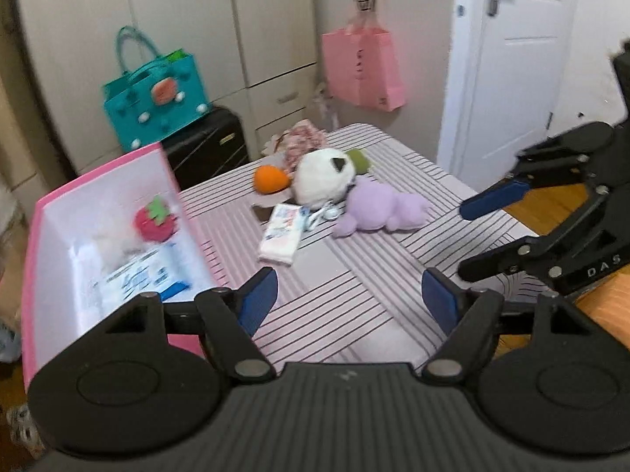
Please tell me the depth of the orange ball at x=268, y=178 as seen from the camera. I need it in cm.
44.8
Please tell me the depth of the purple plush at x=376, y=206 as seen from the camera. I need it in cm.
39.2
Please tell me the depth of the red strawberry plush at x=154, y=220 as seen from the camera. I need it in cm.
37.3
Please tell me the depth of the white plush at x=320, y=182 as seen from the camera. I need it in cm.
39.9
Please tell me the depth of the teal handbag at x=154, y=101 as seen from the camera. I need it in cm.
76.5
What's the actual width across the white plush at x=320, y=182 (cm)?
6.8
